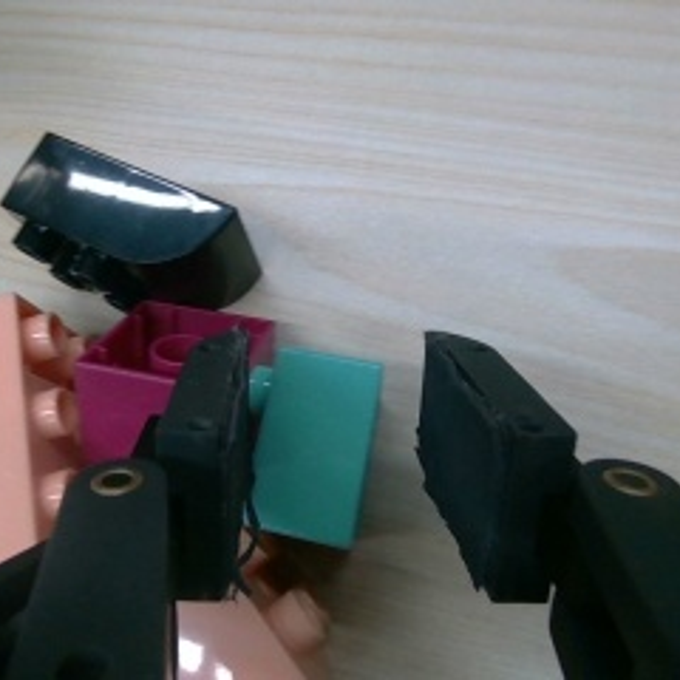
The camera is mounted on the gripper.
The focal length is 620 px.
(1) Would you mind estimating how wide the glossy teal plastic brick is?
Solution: 1.6 centimetres
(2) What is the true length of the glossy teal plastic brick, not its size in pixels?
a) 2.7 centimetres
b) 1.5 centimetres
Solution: a)
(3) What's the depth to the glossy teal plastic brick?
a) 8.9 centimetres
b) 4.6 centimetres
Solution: a)
